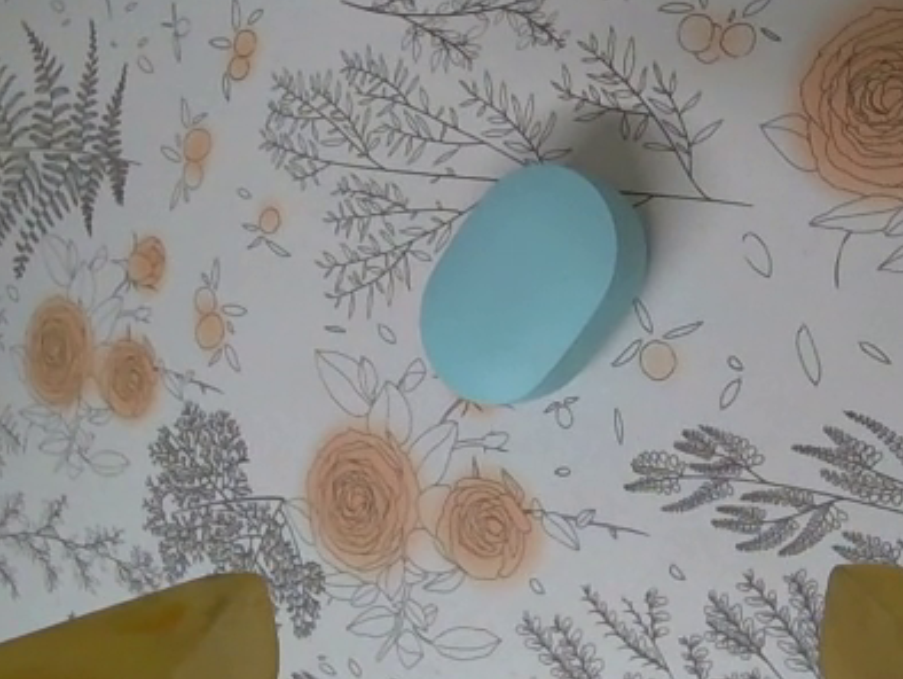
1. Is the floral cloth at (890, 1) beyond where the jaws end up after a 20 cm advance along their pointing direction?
no
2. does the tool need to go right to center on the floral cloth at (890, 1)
yes
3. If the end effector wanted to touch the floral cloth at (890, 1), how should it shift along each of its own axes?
right by 7.5 cm; up by 4.3 cm; forward by 12.7 cm
